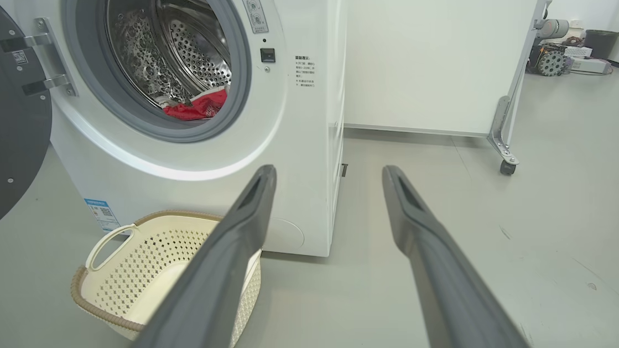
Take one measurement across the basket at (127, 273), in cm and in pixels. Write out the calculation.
True span ≈ 23.3 cm
Opposite edges: (97, 317), (172, 211)
Apparent span = √((172 − 97)² + (317 − 211)²) = 130 px
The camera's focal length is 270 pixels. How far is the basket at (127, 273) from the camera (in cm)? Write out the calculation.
Depth = focal length × true span / apparent span = 270 × 23.3 / 130 = 48.4 cm
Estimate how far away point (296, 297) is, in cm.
55.8
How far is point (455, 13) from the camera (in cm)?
83.7
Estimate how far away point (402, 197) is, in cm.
10.0
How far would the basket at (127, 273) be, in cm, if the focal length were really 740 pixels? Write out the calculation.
Depth = focal length × true span / apparent span = 740 × 23.3 / 130 = 132.6 cm
